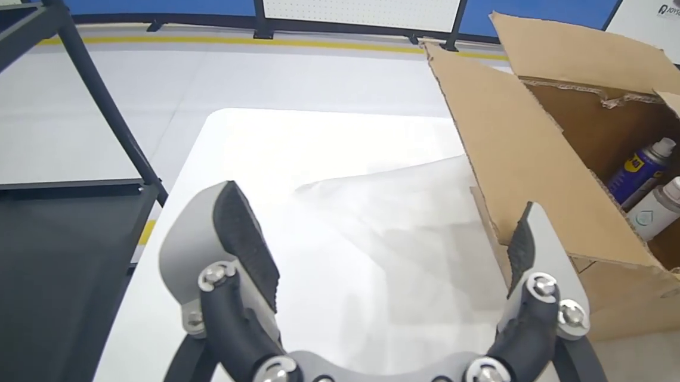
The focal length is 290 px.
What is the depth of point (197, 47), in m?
1.927
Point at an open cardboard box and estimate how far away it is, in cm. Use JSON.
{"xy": [501, 113], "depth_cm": 21.8}
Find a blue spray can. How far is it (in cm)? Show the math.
Pixel: (642, 167)
Edge pixels: (631, 157), (652, 179)
Size in the image = sqrt((652 - 631)^2 + (179 - 157)^2) = 30 px
Physical size ≈ 3.9 cm
Depth = focal length * physical size / size in the image = 290 * 3.9 / 30 = 37.7 cm
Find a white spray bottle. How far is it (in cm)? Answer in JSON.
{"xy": [668, 203], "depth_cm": 29.5}
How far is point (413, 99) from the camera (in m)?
1.798
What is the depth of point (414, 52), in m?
2.277
